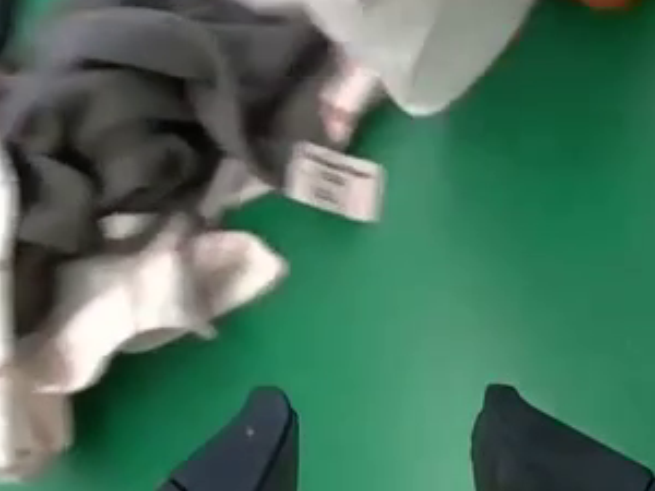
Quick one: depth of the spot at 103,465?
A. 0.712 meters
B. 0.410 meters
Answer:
B
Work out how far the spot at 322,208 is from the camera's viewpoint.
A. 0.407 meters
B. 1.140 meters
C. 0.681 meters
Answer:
A
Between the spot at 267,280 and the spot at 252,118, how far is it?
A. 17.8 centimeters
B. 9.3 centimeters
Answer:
B
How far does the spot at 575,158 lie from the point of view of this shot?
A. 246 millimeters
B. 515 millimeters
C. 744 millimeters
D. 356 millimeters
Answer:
D
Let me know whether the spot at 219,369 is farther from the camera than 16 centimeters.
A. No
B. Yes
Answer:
B
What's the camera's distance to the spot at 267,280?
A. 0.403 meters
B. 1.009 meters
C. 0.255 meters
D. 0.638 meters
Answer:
A
